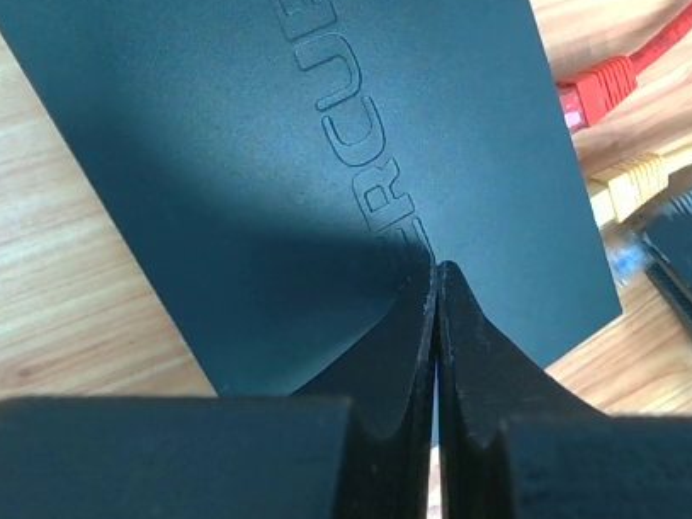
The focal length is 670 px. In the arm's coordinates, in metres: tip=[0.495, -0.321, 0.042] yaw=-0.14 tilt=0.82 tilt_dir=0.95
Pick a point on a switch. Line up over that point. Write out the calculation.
Switch: at (259, 26)
Going straight down, the gripper lands at: (430, 272)
Gap right in the picture ≈ -0.037 m
Gap up in the picture ≈ 0.052 m
Picture right, in the arm's axes = (cos(yaw), sin(yaw)) = (cos(-0.14), sin(-0.14)) = (0.990, -0.140)
Picture up, in the arm's axes = (-sin(yaw), cos(yaw)) = (0.140, 0.990)
Move = gap right × picture right + gap up × picture up = -0.037 × (0.990, -0.140) + 0.052 × (0.140, 0.990) = (-0.029, 0.057) m
Goal = tip + move = (0.495, -0.321) + (-0.029, 0.057) = (0.466, -0.264) m
Length of the move = √((-0.029)² + 0.057²) = 0.064 m
Lined up before moving (within 0.02 m)? 0.064 ≥ 0.02, so no
